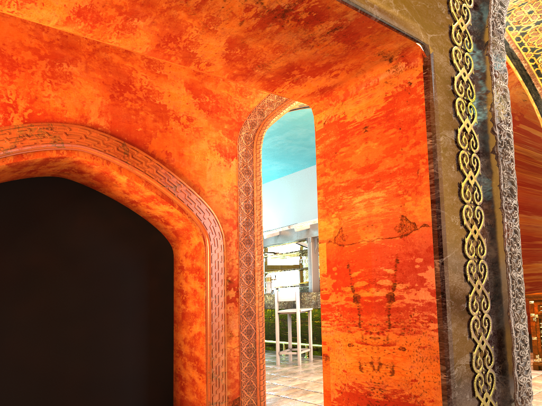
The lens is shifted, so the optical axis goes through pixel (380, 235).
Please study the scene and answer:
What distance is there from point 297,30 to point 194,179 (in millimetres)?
2928

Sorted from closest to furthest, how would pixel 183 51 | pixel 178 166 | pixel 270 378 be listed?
pixel 183 51, pixel 178 166, pixel 270 378

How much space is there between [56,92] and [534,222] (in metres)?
9.44

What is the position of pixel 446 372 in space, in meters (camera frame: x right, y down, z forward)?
(0.39, 0.77, 2.52)

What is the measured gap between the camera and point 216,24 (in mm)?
2335

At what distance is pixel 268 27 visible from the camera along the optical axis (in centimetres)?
240

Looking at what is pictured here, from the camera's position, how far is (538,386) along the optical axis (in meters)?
5.30

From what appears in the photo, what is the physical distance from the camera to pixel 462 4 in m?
3.01

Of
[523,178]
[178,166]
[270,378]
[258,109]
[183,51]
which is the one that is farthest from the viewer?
[523,178]

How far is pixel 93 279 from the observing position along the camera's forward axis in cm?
479

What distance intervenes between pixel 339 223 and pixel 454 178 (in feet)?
2.96

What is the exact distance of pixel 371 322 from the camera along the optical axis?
2925 mm

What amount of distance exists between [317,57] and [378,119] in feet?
1.78

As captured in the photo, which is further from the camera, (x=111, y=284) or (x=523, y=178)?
(x=523, y=178)

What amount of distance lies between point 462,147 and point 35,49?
3.89 meters

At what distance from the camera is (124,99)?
444cm

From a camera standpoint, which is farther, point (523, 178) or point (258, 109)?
point (523, 178)

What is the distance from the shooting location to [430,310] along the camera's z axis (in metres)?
2.60

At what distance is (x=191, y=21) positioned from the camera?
2.30 meters

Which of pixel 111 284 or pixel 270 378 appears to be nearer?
pixel 111 284

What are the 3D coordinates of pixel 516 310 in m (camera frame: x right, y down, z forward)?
(0.89, 0.49, 2.92)

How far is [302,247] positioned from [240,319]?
21.8ft

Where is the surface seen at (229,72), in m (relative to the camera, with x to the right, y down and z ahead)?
(-0.97, -1.03, 2.85)
